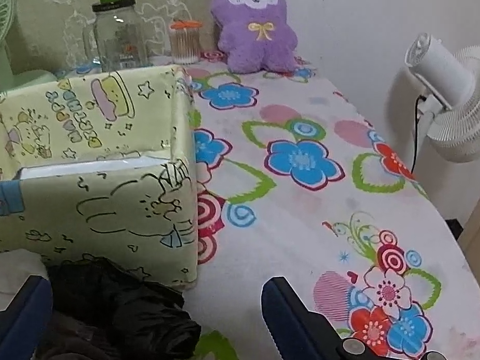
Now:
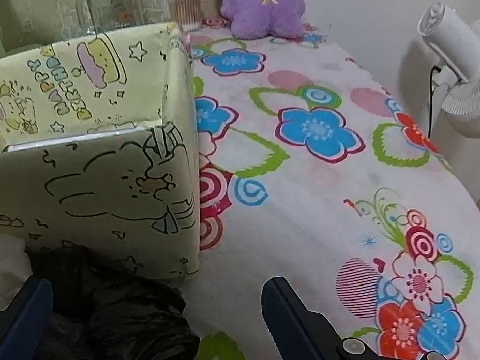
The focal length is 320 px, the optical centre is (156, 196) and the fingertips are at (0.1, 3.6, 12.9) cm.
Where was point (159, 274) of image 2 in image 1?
[164, 282]
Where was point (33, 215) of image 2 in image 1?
[61, 231]
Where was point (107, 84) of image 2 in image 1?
[117, 117]
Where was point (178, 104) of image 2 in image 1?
[184, 143]
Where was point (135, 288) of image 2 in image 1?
[146, 291]
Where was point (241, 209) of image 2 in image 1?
[233, 229]
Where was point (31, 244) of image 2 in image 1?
[55, 256]
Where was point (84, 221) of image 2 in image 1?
[104, 237]
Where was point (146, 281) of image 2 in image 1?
[154, 285]
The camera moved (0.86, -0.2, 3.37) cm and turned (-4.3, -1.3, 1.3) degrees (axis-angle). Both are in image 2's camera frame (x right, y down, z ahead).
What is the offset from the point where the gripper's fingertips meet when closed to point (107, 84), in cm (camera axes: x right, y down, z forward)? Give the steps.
Match in image 1: (117, 117)
Lens distortion: too large to triangulate
Depth by eye ≈ 24.2 cm
Right of the camera ≈ -3.9 cm
Down from the camera ≈ -9.0 cm
Offset = (right, down, depth) - fingertips = (-3.9, -9.0, 24.2) - (0.1, 3.6, 12.9) = (-4.0, -12.6, 11.3) cm
Between the fingers? no
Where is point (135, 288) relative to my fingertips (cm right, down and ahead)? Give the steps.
Match in image 1: (146, 291)
Lens distortion: small
With the camera's turn undone = (146, 291) rotated by (4.3, 1.3, -1.3) degrees = (155, 265)
Shift in y = 265 - 288 = -23 px
Pixels from centre = 265 - 196 = 69 px
Depth = (focal length * move down - pixels from centre * move ahead) / shift = (320 * (-0.2) - 69 * 3.37) / (-23) = (-64 - 232.53) / (-23) = -296.53 / (-23) = 12.9 cm
Right of the camera ≈ -0.9 cm
Down from the camera ≈ 3.9 cm
Offset = (right, down, depth) - fingertips = (-0.9, 3.9, 12.9) - (0.1, 3.6, 12.9) = (-1.0, 0.3, 0.0) cm
Between the fingers? yes
